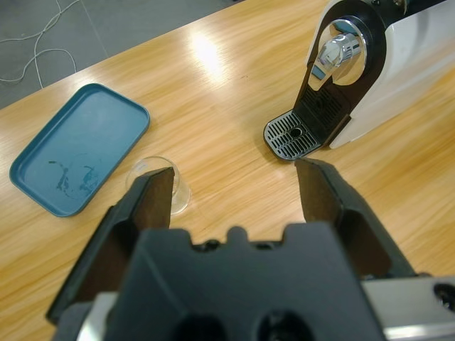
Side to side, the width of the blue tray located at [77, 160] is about 24.3cm.
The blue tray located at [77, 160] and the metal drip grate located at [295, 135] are 38.9cm apart.
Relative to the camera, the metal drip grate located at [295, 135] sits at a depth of 36.0cm.
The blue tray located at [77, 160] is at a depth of 38.0cm.
